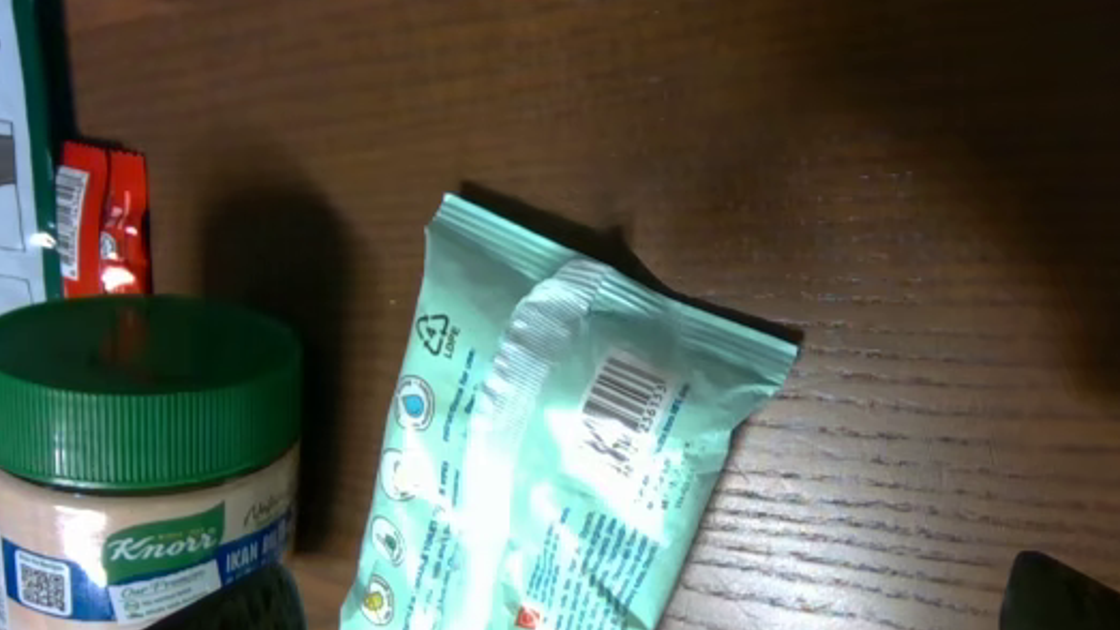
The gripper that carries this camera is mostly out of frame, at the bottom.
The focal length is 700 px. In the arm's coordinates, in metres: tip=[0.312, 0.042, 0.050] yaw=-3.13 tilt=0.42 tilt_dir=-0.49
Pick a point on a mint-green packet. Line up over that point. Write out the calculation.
Mint-green packet: at (577, 393)
Going straight down, the gripper lands at: (748, 465)
Error right in the picture: about -0.032 m
Error up in the picture: about 0.018 m
Picture right, in the arm's axes = (cos(yaw), sin(yaw)) = (cos(-3.13), sin(-3.13)) = (-1.000, -0.012)
Picture up, in the arm's axes = (-sin(yaw), cos(yaw)) = (0.012, -1.000)
Move = error right * picture right + error up * picture up = -0.032 * (-1.000, -0.012) + 0.018 * (0.012, -1.000) = (0.032, -0.018) m
Goal = tip + move = (0.312, 0.042) + (0.032, -0.018) = (0.344, 0.024) m
Length of the move = sqrt(0.032^2 + (-0.018)^2) = 0.037 m
Already lined up (within 0.02 m)? 0.037 >= 0.02, so no
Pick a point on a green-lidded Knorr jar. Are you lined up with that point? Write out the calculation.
Green-lidded Knorr jar: at (135, 388)
Going straight down, the gripper lands at: (748, 465)
Error right in the picture: about -0.121 m
Error up in the picture: about 0.017 m
Picture right, in the arm's axes = (cos(yaw), sin(yaw)) = (cos(-3.13), sin(-3.13)) = (-1.000, -0.012)
Picture up, in the arm's axes = (-sin(yaw), cos(yaw)) = (0.012, -1.000)
Move = error right * picture right + error up * picture up = -0.121 * (-1.000, -0.012) + 0.017 * (0.012, -1.000) = (0.121, -0.016) m
Goal = tip + move = (0.312, 0.042) + (0.121, -0.016) = (0.433, 0.026) m
Length of the move = sqrt(0.121^2 + (-0.016)^2) = 0.122 m
Lined up (within 0.02 m)? 0.122 >= 0.02, so no
